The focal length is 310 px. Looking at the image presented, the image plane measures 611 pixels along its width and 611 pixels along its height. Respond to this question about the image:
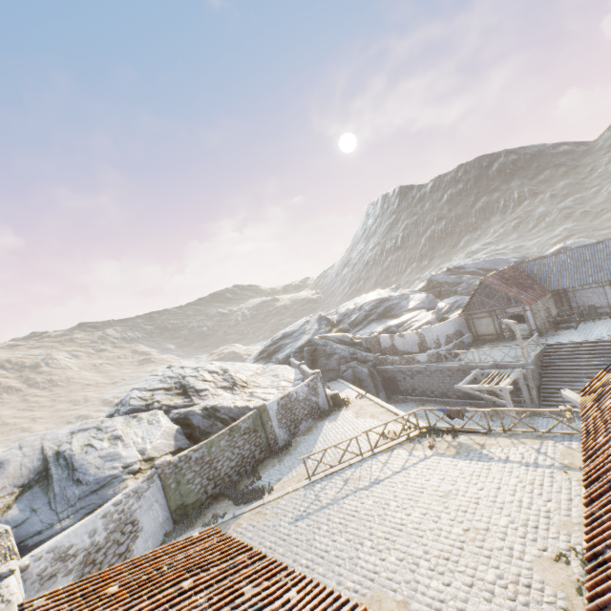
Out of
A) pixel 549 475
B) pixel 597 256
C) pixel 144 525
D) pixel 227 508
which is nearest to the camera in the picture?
pixel 549 475

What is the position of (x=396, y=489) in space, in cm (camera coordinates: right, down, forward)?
(378, 761, 1266)

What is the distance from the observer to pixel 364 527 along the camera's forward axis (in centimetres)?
1118

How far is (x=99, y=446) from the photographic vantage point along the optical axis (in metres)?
16.1

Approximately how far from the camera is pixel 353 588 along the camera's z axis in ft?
29.6

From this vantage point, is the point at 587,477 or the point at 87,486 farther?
the point at 87,486

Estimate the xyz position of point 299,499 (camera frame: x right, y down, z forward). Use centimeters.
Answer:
(-28, 890, 1399)

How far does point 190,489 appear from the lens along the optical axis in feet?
50.9

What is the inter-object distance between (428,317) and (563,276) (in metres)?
12.2

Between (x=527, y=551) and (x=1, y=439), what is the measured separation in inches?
4286

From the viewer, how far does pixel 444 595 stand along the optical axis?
805cm

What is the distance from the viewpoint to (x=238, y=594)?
5812mm

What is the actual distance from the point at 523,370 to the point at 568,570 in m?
15.5

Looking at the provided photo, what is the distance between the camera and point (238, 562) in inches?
270

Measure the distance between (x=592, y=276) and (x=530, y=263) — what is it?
5273mm

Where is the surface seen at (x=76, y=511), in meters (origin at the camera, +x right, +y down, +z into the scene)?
(-9.83, 8.84, 13.13)

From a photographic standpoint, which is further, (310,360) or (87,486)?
(310,360)

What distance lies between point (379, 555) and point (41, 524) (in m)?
13.7

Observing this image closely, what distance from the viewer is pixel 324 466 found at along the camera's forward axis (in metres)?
16.1

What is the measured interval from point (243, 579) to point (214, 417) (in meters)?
15.0

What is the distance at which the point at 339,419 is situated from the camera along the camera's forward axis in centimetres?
2158

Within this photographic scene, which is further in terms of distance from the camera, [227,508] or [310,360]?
[310,360]

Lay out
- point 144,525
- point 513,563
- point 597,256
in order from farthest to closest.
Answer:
point 597,256 → point 144,525 → point 513,563
